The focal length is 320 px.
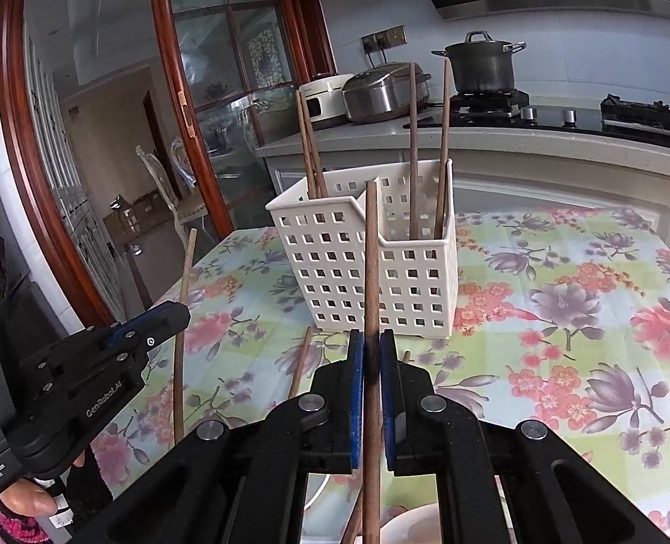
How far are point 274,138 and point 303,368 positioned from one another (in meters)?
1.52

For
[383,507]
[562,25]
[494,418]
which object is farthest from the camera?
[562,25]

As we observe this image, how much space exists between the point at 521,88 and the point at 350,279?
1127 millimetres

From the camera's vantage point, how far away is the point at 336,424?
76 mm

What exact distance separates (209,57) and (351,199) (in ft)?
4.89

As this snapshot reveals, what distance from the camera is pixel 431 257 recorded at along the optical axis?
238mm

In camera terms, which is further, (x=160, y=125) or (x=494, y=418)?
(x=160, y=125)

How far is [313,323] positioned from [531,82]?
3.757 ft

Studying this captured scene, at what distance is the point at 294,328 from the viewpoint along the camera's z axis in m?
0.36

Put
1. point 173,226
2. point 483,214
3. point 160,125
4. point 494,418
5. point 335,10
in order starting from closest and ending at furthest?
point 494,418
point 483,214
point 335,10
point 173,226
point 160,125

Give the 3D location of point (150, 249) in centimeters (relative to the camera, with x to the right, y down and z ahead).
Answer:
(-228.8, -25.9, 351.3)

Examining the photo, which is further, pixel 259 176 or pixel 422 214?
pixel 259 176

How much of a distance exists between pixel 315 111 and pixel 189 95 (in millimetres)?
582

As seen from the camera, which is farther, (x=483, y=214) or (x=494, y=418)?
(x=483, y=214)

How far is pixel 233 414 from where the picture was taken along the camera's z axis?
0.27m

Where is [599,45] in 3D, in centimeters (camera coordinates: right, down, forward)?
(83.3, -74.4, 57.2)

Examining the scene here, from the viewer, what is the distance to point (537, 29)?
707 mm

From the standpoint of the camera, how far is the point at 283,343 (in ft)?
1.13

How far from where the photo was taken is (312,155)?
31.4 centimetres

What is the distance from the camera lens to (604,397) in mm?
172

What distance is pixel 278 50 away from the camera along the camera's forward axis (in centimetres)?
141.0

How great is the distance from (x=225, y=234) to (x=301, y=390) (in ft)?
4.31

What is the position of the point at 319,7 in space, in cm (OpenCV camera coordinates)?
(-13.0, -140.5, 129.6)
